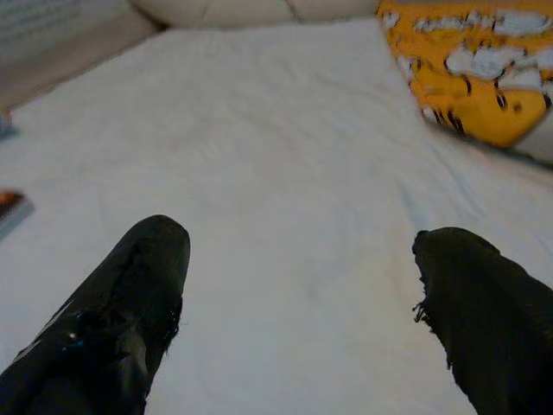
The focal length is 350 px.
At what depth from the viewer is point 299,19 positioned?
3.334ft

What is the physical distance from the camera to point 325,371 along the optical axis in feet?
0.82

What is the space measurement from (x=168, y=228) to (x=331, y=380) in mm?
204

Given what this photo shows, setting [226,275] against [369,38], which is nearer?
[226,275]

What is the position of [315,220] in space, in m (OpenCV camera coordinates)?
(0.042, 0.015, 0.363)

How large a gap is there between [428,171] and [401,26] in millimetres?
620

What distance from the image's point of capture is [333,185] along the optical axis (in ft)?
1.32

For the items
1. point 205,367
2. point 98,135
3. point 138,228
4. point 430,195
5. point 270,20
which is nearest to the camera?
point 138,228

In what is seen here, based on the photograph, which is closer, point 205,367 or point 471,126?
point 205,367

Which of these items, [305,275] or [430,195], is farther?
[430,195]

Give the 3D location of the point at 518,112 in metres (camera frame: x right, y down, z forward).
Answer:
(0.271, -0.104, 0.386)

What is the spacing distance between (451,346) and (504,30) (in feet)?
3.06

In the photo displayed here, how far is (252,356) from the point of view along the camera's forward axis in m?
0.26

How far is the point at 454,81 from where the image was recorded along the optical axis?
1.857 ft

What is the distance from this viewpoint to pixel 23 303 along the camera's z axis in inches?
12.22

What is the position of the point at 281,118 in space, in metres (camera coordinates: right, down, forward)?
(0.010, -0.135, 0.543)

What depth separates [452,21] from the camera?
2.806 ft

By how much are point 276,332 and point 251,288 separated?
0.05 m

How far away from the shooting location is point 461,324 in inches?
3.11

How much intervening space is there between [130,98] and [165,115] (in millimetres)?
123

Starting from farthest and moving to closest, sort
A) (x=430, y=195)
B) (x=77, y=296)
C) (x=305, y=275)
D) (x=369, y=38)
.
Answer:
(x=369, y=38) → (x=430, y=195) → (x=305, y=275) → (x=77, y=296)

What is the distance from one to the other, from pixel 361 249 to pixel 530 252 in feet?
0.48

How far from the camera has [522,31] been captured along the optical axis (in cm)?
75.6
